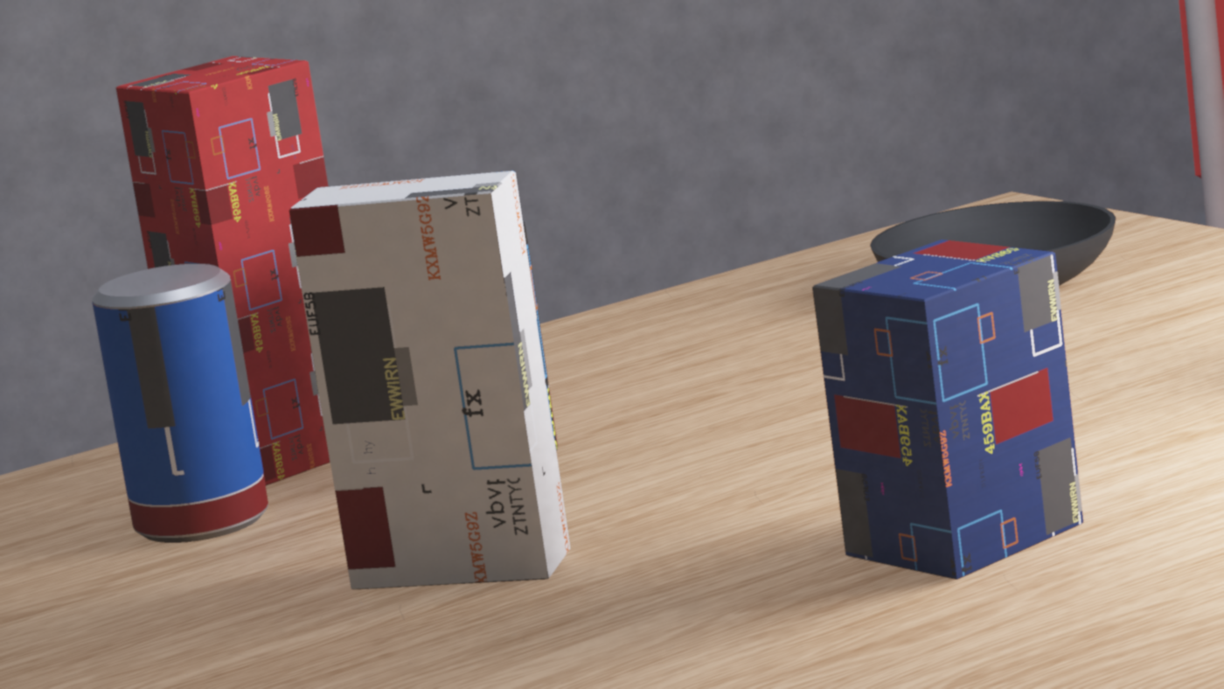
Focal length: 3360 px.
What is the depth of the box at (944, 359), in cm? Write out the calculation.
True span ≈ 14.6 cm
Opposite edges: (930, 244), (971, 572)
Span in the image = √((971 − 930)² + (572 − 244)²) = 331 px
Distance = focal length × true span ÷ span in the image = 3360 × 14.6 ÷ 331 = 148.2 cm
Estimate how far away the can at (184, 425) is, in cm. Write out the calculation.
True span ≈ 13.2 cm
Opposite edges: (157, 267), (204, 539)
Span in the image = √((204 − 157)² + (539 − 267)²) = 276 px
Distance = focal length × true span ÷ span in the image = 3360 × 13.2 ÷ 276 = 160.7 cm
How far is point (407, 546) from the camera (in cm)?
148.0
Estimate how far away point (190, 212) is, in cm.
164.5
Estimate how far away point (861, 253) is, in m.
1.977
